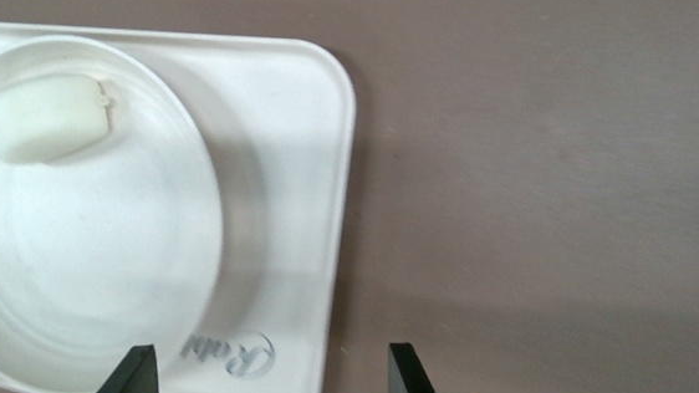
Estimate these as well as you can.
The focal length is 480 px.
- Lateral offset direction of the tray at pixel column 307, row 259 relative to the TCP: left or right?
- right
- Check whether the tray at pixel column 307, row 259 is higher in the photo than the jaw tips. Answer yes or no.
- yes
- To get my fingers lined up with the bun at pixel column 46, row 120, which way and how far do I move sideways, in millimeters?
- left by 121 mm
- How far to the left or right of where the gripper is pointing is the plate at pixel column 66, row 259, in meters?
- left by 0.131 m
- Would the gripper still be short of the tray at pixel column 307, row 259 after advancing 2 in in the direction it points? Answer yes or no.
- yes
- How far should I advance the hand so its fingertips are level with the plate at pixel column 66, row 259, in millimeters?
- 127 mm
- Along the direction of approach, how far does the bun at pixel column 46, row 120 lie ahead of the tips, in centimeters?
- 9.4 cm
